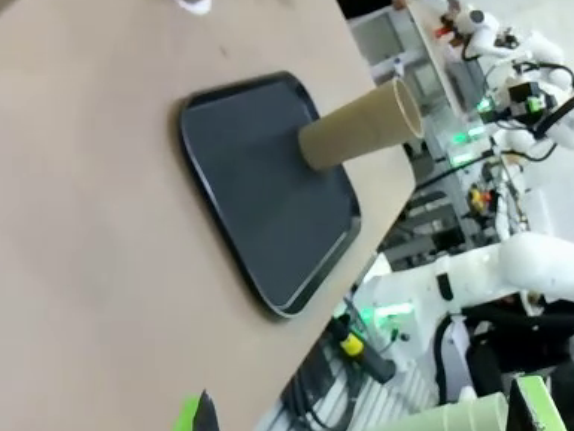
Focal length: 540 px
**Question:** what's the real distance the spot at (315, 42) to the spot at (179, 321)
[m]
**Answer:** 0.65 metres

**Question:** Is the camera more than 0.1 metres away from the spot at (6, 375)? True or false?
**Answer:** True

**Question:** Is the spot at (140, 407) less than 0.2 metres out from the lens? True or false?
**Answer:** False

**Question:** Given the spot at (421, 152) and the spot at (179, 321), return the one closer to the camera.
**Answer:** The spot at (179, 321)

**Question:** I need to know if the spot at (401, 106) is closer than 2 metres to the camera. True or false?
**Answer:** True

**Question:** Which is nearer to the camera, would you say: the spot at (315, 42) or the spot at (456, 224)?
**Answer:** The spot at (315, 42)

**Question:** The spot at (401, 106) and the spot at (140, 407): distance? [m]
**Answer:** 0.47 metres

